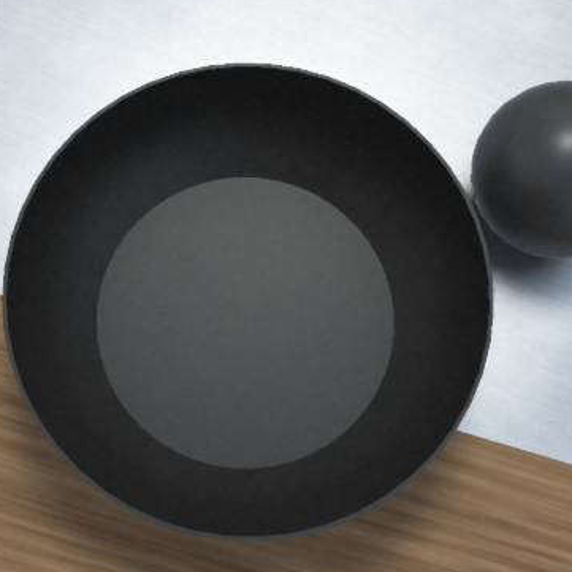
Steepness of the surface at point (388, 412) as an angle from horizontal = 44°
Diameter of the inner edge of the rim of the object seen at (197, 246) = 16.6 cm
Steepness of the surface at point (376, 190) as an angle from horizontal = 49°
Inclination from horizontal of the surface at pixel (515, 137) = 48°
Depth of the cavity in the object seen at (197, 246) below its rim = 4.9 cm
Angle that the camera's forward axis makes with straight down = 14°
